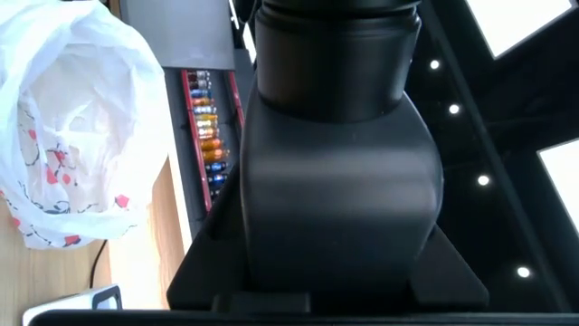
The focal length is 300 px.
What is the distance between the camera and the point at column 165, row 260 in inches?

22.1

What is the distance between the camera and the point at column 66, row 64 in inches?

15.8

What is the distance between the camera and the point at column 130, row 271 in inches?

21.4

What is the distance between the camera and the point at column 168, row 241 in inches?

22.7

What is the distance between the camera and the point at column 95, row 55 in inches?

15.7

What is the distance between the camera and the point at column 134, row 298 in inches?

20.8

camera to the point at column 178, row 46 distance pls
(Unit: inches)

29.4

